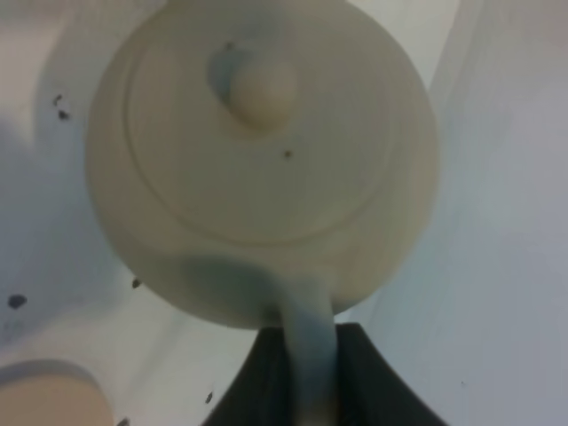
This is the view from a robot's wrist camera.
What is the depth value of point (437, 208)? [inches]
18.6 inches

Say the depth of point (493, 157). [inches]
17.7 inches

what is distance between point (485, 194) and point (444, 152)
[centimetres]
5.0 centimetres

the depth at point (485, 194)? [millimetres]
456 millimetres

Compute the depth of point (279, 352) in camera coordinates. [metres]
0.102 metres

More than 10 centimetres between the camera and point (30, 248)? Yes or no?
Yes

